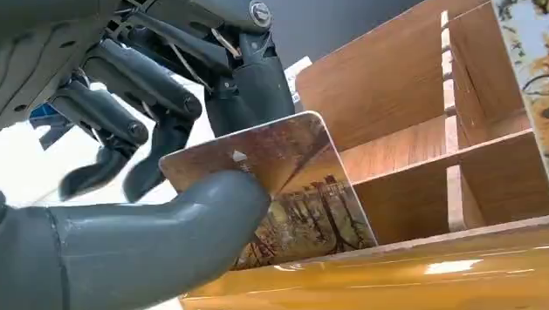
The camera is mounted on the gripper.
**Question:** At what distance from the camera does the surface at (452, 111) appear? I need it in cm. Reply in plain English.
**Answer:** Estimated at 13.3 cm.

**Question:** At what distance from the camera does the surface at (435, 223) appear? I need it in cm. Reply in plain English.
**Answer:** Estimated at 12.0 cm.

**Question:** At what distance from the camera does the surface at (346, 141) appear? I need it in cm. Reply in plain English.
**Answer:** Estimated at 24.8 cm.

